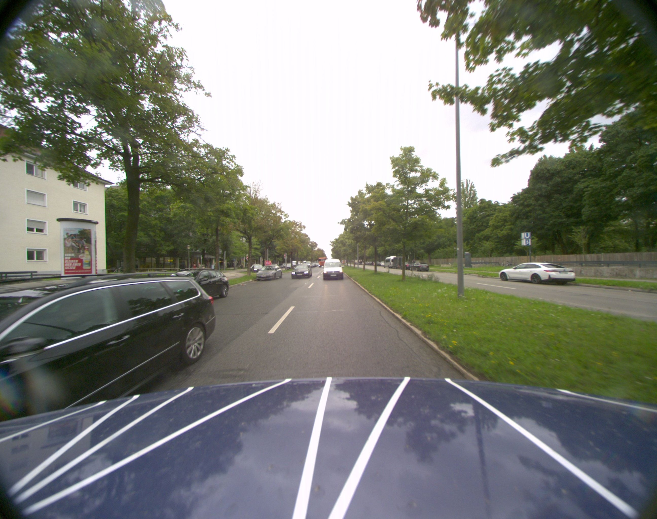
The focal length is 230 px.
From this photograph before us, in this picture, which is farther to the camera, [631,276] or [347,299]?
[631,276]

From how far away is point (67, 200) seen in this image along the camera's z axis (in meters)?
26.2

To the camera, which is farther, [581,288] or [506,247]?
[506,247]

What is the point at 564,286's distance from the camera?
570 inches

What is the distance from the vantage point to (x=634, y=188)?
24675 millimetres

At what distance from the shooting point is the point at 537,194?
38002 mm

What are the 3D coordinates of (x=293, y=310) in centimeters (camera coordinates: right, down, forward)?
(-128, 170, 806)

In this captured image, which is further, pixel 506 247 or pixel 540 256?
pixel 506 247

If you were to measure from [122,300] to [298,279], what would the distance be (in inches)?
779

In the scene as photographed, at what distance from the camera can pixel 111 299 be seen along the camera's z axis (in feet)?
8.59

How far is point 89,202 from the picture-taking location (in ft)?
94.2

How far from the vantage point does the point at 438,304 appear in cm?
667

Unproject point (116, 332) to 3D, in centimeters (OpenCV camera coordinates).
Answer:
(-233, 77, 251)

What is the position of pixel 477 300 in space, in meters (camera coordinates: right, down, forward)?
(5.00, 1.28, 7.80)

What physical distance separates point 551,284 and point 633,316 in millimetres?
12237

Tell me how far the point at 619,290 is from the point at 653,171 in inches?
899

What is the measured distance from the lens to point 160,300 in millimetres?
3304

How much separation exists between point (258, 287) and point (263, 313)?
9236 millimetres

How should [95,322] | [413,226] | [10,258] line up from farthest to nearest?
[10,258]
[413,226]
[95,322]

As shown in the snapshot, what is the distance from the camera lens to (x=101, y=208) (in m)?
30.2

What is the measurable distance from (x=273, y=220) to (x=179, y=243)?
2465 cm

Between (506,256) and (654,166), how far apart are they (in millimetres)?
22992

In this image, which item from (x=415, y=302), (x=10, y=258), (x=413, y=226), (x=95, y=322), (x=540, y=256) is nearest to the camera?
(x=95, y=322)
